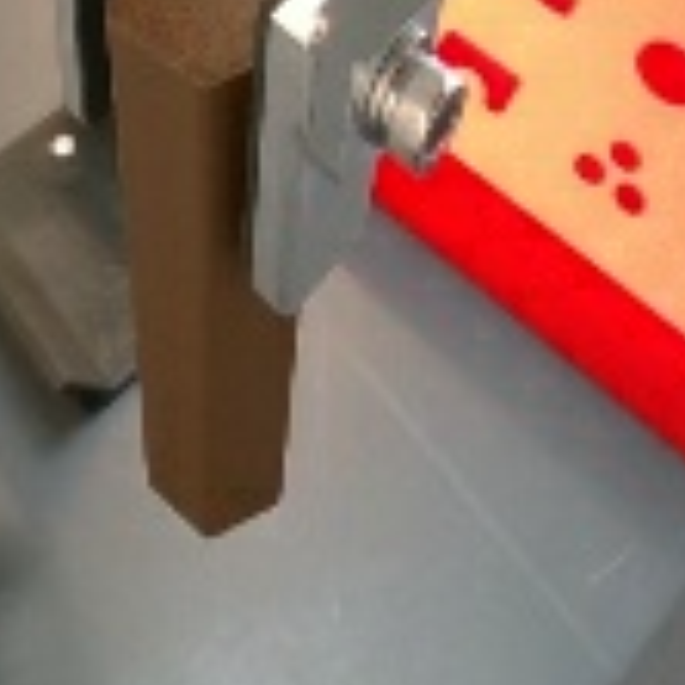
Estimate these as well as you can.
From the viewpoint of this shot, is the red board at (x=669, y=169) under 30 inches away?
Yes

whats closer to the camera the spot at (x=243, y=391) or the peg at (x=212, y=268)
peg at (x=212, y=268)

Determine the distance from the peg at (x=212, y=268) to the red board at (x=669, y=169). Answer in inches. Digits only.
15.1

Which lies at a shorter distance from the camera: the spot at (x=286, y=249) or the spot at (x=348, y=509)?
spot at (x=286, y=249)

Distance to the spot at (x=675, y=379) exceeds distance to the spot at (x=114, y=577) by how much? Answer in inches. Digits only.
2.6

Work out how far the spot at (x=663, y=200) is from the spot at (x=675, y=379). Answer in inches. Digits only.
2.5

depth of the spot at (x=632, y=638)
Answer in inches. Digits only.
16.9

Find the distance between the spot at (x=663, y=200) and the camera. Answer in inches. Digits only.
18.7

